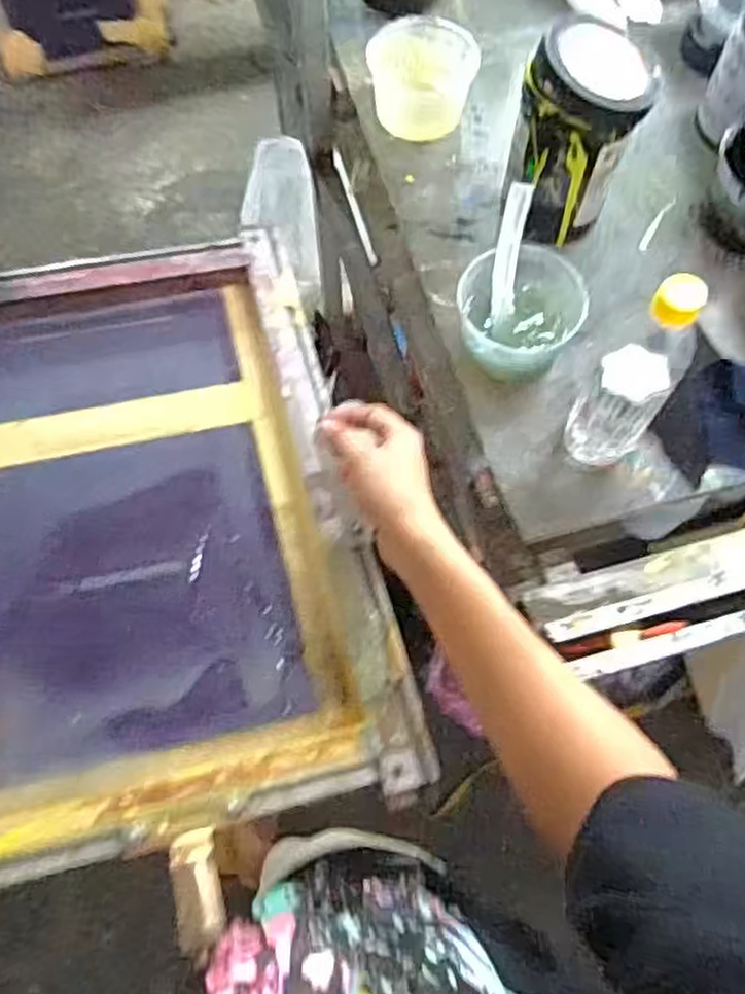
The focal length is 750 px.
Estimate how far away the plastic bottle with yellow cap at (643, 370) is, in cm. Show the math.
Edges: (701, 279), (573, 462)
True size ≈ 17.8 cm
Size in the image = sqrt((701 - 573)^2 + (462 - 279)^2) = 223 px
Distance from the camera = focal length * true size / size in the image = 750 * 17.8 / 223 = 59.9 cm
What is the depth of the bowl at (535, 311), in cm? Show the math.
Edges: (522, 244), (522, 380)
True size ≈ 13.0 cm
Size in the image = 380 - 244 = 136 px
Distance from the camera = focal length * true size / size in the image = 750 * 13.0 / 136 = 71.7 cm
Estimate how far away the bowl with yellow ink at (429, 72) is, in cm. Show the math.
Edges: (422, 15), (422, 143)
True size ≈ 14.2 cm
Size in the image = 143 - 15 = 128 px
Distance from the camera = focal length * true size / size in the image = 750 * 14.2 / 128 = 83.2 cm
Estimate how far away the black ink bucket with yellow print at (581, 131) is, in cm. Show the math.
Edges: (625, 34), (524, 238)
True size ≈ 22.0 cm
Size in the image = sqrt((625 - 524)^2 + (238 - 34)^2) = 228 px
Distance from the camera = focal length * true size / size in the image = 750 * 22.0 / 228 = 72.4 cm
